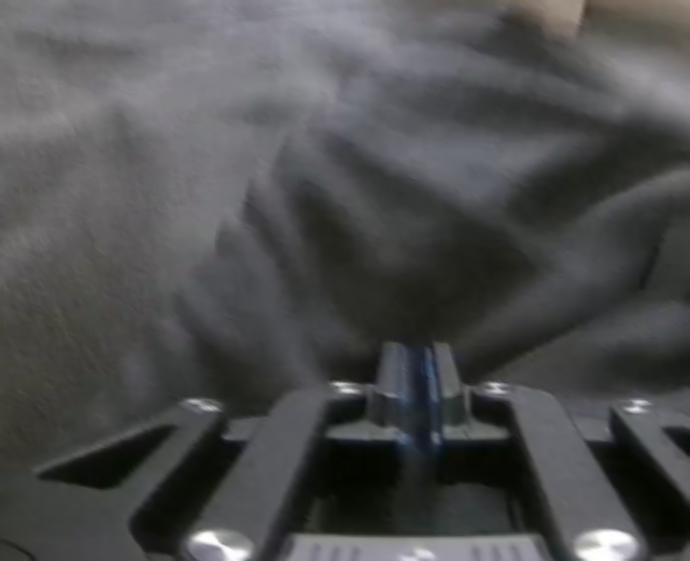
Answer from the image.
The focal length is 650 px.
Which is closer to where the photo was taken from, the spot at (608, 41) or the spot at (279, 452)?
The spot at (279, 452).

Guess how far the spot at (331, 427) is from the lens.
9.9 cm.

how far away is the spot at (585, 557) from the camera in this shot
5.9 cm.

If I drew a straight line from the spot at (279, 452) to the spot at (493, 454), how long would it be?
3.3 cm.

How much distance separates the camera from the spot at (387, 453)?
9.8 cm.

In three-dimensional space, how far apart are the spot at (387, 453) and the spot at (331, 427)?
0.9 cm.

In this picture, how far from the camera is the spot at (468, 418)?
10.3 cm.

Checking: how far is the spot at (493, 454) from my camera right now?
9.6 cm.

